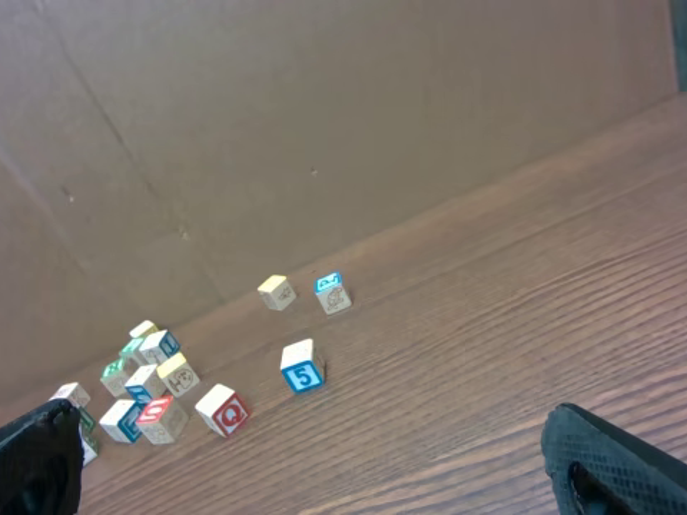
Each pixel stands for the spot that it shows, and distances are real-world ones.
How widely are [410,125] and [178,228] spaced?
327 mm

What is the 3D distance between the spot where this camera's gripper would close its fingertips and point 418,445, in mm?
241

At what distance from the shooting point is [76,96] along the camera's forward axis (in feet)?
1.719

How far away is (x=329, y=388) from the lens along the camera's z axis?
1.309 ft

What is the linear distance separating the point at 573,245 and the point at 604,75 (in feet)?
0.955

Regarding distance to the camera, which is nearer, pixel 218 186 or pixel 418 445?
pixel 418 445

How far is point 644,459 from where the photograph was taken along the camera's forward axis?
72 millimetres

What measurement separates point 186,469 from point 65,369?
419 millimetres

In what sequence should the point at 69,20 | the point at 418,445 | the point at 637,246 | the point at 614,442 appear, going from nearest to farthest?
the point at 614,442, the point at 418,445, the point at 637,246, the point at 69,20

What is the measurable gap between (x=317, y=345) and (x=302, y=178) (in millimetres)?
230

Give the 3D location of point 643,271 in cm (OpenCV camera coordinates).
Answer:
(22.9, 1.0, 36.4)

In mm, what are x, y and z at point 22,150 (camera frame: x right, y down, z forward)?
(-392, -130, 543)

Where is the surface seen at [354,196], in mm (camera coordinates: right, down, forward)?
(13, -80, 610)

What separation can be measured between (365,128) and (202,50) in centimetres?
21.0

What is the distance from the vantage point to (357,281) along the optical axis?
0.541 metres

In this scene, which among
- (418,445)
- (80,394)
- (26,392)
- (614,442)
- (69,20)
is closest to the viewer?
(614,442)

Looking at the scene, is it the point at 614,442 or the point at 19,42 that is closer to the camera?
the point at 614,442

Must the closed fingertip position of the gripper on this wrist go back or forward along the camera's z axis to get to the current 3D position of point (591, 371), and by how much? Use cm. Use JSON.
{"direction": "forward", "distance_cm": 21.1}

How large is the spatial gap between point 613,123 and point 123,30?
609mm

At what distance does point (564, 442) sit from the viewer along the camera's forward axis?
3.58 inches

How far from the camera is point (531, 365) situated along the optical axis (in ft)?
1.082

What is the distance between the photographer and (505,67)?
22.22 inches

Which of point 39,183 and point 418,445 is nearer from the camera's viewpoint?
point 418,445

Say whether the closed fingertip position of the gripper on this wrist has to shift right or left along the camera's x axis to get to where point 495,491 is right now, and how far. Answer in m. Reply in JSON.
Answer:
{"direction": "right", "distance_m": 0.090}

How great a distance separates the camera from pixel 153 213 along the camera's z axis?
593mm

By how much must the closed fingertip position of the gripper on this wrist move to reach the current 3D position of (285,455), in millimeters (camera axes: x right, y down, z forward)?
(-40, 117, 259)

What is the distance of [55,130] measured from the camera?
537 millimetres
